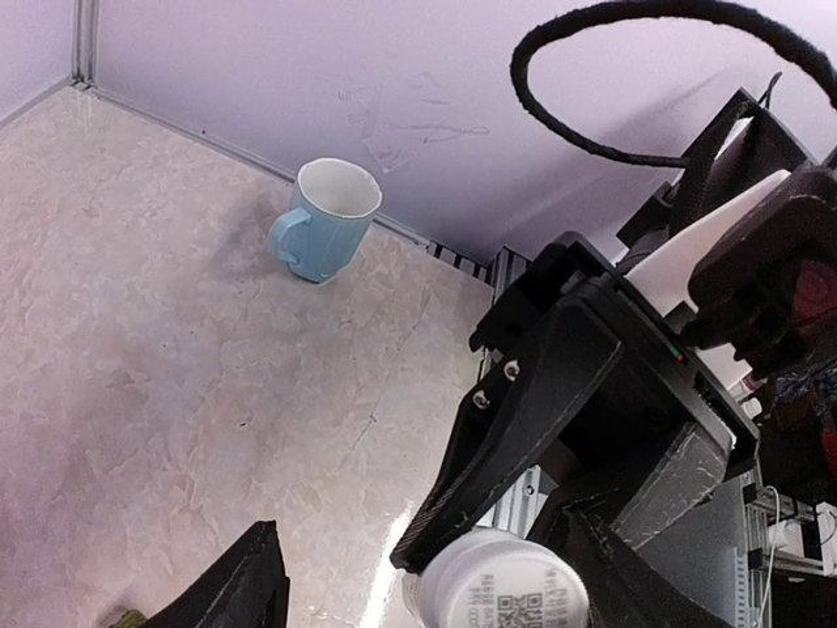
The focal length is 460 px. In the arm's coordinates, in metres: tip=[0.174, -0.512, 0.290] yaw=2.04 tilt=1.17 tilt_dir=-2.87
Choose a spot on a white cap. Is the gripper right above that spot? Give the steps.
White cap: at (492, 578)
Spot straight below the gripper: (425, 543)
Offset right in the picture ≈ 0.002 m
Offset up in the picture ≈ -0.011 m
Picture right, in the arm's axes = (cos(yaw), sin(yaw)) = (cos(2.04), sin(2.04)) = (-0.452, 0.892)
Picture up, in the arm's axes = (-sin(yaw), cos(yaw)) = (-0.892, -0.452)
Move = offset right · picture right + offset up · picture up = 0.002 · (-0.452, 0.892) + (-0.011) · (-0.892, -0.452) = (0.009, 0.007) m
Target = tip + move = (0.174, -0.512) + (0.009, 0.007) = (0.183, -0.505) m
Distance to move = √(0.009² + 0.007²) = 0.011 m
Lined up (within 0.02 m)? 0.011 < 0.02, so yes
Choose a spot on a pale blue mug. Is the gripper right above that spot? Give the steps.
Pale blue mug: at (332, 182)
Spot straight below the gripper: (425, 543)
Offset right in the picture ≈ -0.013 m
Offset up in the picture ≈ 0.355 m
Picture right, in the arm's axes = (cos(yaw), sin(yaw)) = (cos(2.04), sin(2.04)) = (-0.452, 0.892)
Picture up, in the arm's axes = (-sin(yaw), cos(yaw)) = (-0.892, -0.452)
Move = offset right · picture right + offset up · picture up = -0.013 · (-0.452, 0.892) + 0.355 · (-0.892, -0.452) = (-0.311, -0.172) m
Target = tip + move = (0.174, -0.512) + (-0.311, -0.172) = (-0.137, -0.684) m
Distance to move = √((-0.311)² + (-0.172)²) = 0.355 m
Lined up (within 0.02 m)? 0.355 ≥ 0.02, so no
